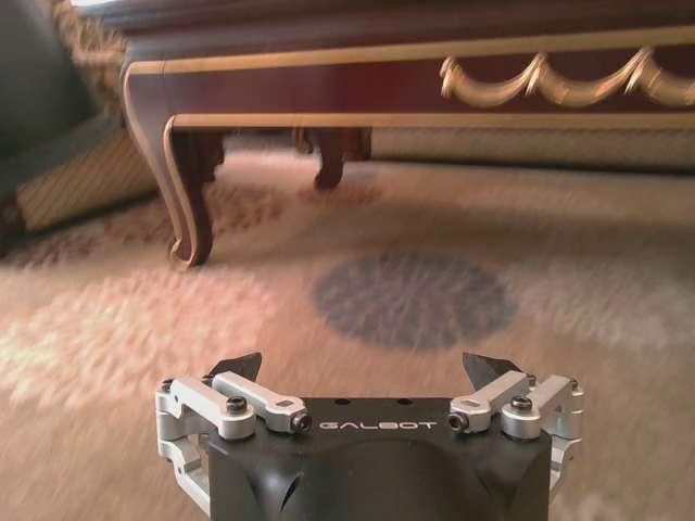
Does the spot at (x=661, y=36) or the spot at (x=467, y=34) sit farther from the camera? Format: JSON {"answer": "spot at (x=467, y=34)"}
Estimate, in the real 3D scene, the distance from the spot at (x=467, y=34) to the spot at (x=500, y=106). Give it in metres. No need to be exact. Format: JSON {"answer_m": 0.10}
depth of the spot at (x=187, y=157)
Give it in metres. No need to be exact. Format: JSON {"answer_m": 0.84}
